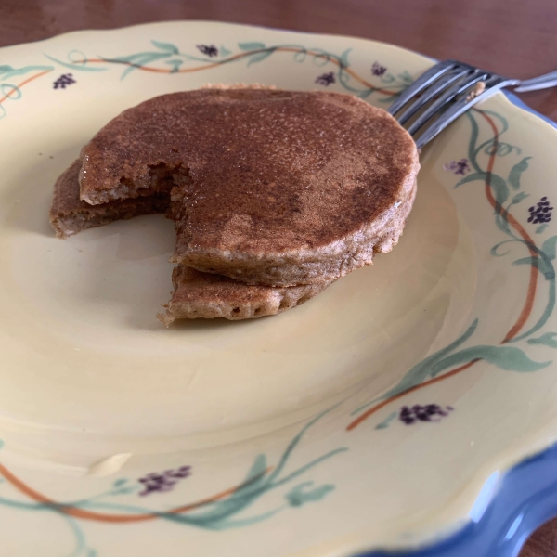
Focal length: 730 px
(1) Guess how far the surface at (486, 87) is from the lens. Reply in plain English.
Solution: It's about 26.0 centimeters away.
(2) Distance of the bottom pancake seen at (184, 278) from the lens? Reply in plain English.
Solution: It's about 21.8 centimeters away.
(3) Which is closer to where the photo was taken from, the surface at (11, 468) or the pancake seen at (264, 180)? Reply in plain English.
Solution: Looks like the surface at (11, 468).
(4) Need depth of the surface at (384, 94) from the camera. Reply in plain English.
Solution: About 27.5 centimeters.
